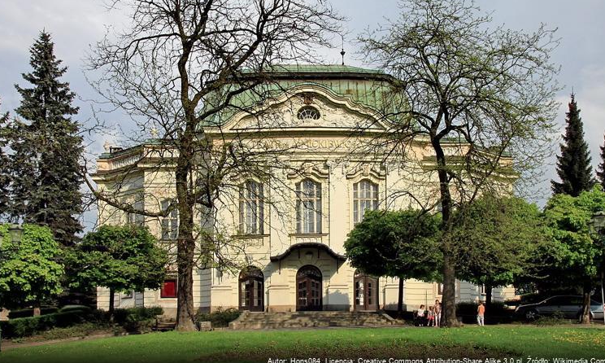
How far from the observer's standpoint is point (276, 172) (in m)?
43.3

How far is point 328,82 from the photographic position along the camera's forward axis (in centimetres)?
4607

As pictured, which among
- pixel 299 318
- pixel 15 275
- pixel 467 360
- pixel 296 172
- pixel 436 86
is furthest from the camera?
pixel 299 318

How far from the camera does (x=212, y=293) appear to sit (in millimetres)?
44166

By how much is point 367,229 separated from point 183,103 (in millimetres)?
20514

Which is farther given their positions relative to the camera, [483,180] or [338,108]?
[338,108]

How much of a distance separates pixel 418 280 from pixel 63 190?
20.3m

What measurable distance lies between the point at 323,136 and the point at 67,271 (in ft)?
50.5

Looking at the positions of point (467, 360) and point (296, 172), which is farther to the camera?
point (296, 172)

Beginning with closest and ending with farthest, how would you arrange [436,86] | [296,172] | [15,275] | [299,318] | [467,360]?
1. [467,360]
2. [296,172]
3. [436,86]
4. [15,275]
5. [299,318]

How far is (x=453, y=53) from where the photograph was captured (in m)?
23.6

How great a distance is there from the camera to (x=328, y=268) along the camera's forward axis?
43830 millimetres

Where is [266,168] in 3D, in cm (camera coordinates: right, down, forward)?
(-94, -33, 2024)

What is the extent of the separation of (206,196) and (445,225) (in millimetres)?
7616

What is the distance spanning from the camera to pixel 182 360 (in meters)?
15.5

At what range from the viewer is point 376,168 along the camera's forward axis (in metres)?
44.4

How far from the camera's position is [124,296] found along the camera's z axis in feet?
163

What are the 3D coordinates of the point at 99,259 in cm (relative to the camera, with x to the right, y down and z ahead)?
(-996, 381, 3807)

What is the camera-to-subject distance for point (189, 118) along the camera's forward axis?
20.3 metres

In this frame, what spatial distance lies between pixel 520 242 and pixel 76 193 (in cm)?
1443

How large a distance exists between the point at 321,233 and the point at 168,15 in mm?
24904

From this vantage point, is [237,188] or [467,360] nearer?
[467,360]

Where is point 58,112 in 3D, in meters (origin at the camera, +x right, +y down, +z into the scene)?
(-14.09, -3.96, 44.71)
